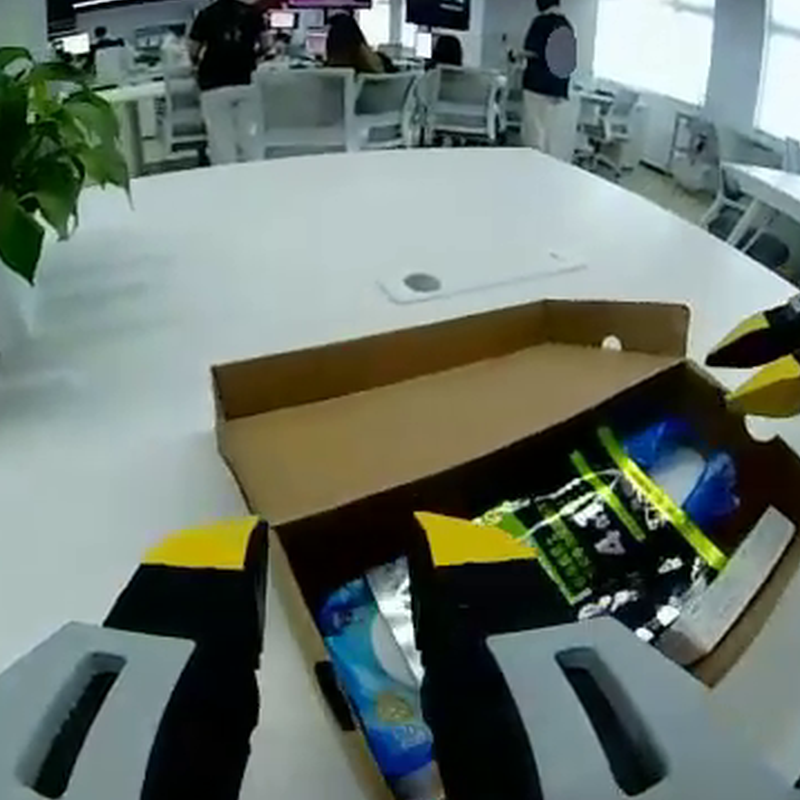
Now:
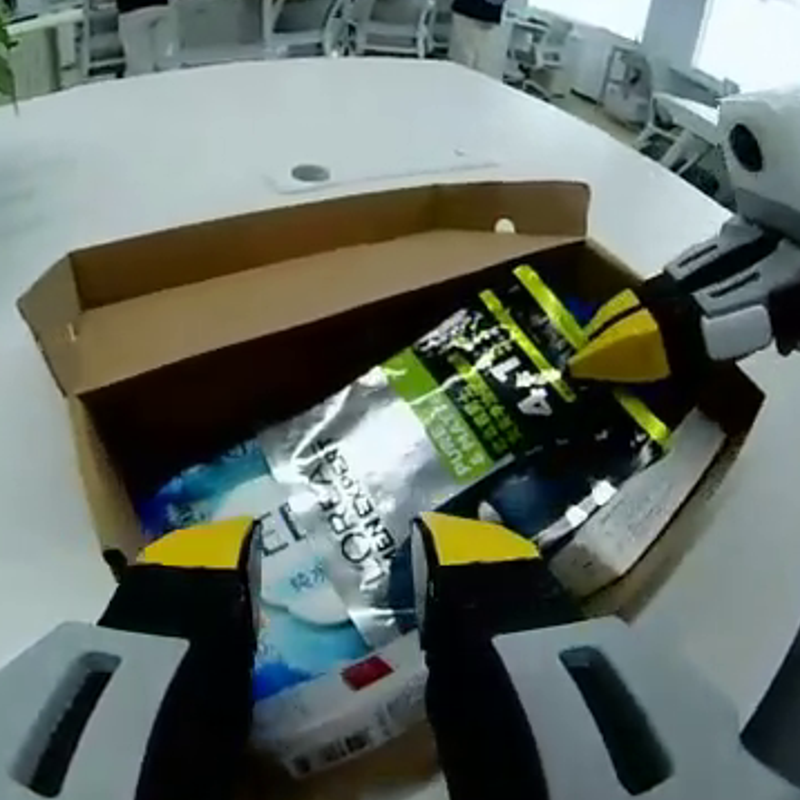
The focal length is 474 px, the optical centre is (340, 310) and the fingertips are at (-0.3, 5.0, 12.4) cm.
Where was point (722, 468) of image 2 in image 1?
[795, 558]
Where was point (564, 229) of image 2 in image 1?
[666, 348]
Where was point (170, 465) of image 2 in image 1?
[335, 578]
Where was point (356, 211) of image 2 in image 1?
[478, 329]
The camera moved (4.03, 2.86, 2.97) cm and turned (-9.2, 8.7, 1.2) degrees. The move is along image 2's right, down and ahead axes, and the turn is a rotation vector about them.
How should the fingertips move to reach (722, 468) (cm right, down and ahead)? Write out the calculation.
Same point in image 1: (795, 558)
Lens distortion: too large to triangulate
Depth by eye ≈ 15.3 cm
Right of the camera ≈ 17.3 cm
Down from the camera ≈ 7.2 cm
From the fingertips = (right, down, depth) - fingertips = (17.3, 7.2, 15.3) - (-0.3, 5.0, 12.4) = (17.6, 2.2, 2.9) cm
If I closed now, would that point be between the fingertips? no
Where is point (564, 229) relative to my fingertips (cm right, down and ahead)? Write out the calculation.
Same point in image 1: (666, 348)
Lens distortion: too large to triangulate
Depth by eye ≈ 28.6 cm
Right of the camera ≈ 14.8 cm
Down from the camera ≈ -5.4 cm
From the fingertips = (right, down, depth) - fingertips = (14.8, -5.4, 28.6) - (-0.3, 5.0, 12.4) = (15.1, -10.4, 16.2) cm
If I closed now, would that point be between the fingertips? no
